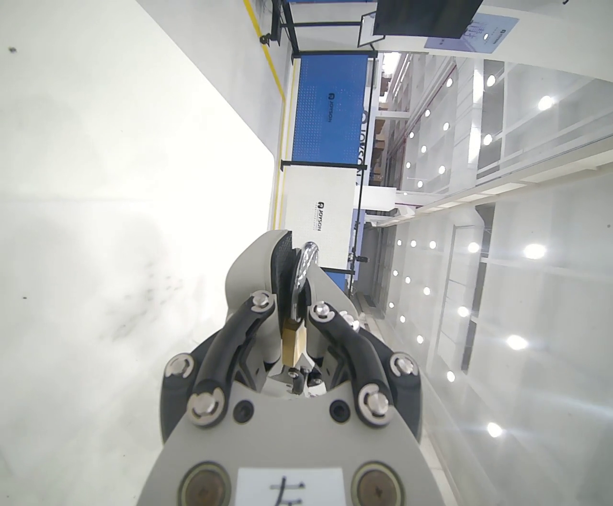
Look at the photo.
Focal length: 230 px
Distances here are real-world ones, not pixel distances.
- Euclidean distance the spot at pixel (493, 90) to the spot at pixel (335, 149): 3.4 meters.
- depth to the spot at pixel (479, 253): 4.3 meters.
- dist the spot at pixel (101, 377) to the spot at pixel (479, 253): 5.5 meters.
